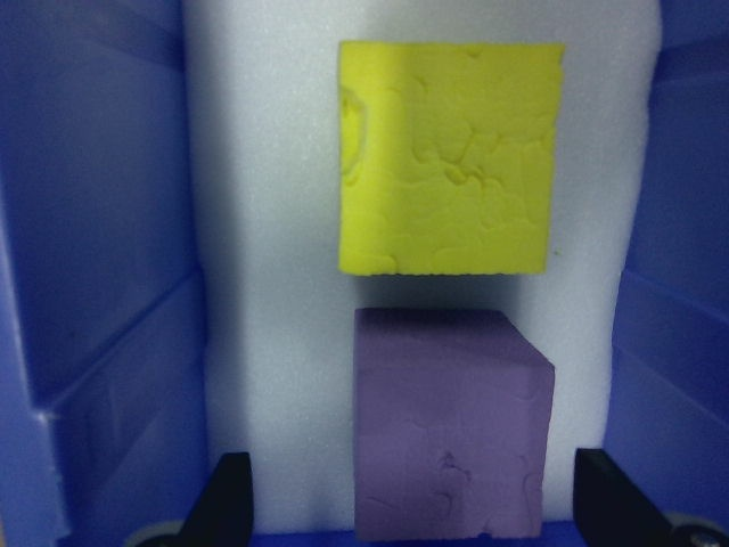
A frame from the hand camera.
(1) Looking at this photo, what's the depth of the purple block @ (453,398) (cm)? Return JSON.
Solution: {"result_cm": 16.0}
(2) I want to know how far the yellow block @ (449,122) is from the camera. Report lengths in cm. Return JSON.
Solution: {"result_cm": 13.9}
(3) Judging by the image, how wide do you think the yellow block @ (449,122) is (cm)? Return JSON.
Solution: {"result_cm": 5.7}
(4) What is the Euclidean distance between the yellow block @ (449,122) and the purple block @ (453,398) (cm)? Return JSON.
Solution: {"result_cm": 8.1}
